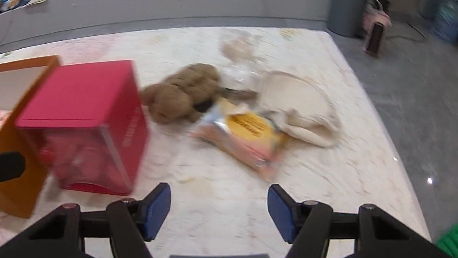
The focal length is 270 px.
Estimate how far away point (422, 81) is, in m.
1.175
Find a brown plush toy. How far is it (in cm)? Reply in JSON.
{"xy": [171, 100], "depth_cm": 35.4}
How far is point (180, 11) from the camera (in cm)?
168.4
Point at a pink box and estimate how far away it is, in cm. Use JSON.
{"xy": [84, 122], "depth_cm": 22.7}
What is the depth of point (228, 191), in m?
0.307
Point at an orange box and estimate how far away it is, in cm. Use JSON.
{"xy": [3, 87], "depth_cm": 37.0}
